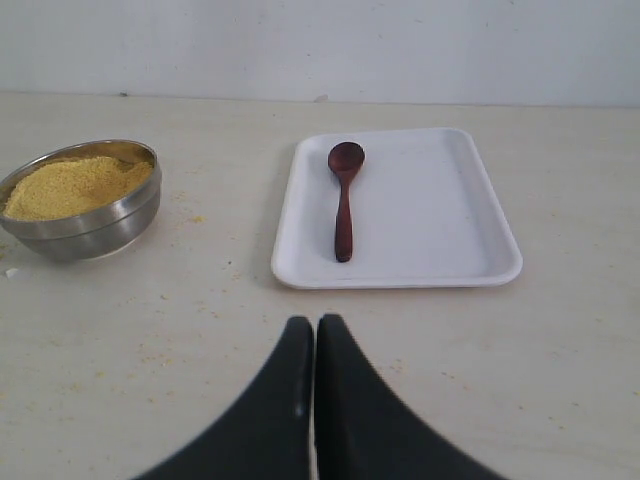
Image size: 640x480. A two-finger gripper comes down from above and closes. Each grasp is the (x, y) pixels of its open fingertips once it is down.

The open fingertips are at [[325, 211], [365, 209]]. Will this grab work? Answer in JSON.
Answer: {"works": true}

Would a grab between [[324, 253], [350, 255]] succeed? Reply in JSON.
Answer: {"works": false, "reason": "off_balance"}

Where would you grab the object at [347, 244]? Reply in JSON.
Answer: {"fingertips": [[329, 202], [360, 200]]}

